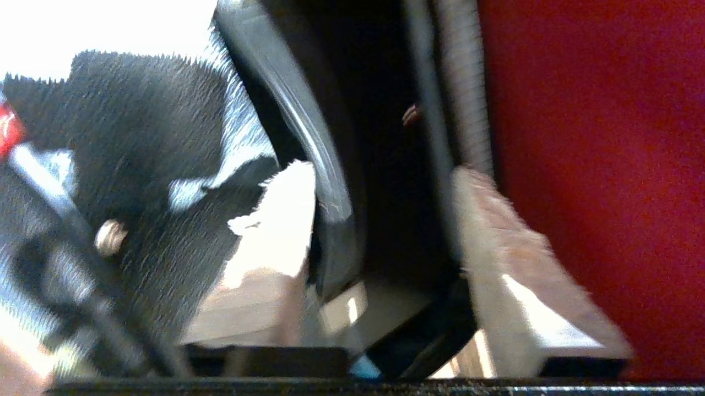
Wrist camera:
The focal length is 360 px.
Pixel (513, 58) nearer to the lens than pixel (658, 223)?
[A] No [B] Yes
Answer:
[A] No
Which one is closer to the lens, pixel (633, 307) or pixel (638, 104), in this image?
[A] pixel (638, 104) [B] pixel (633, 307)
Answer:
[A] pixel (638, 104)
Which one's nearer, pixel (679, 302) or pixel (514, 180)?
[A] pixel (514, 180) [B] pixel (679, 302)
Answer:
[B] pixel (679, 302)
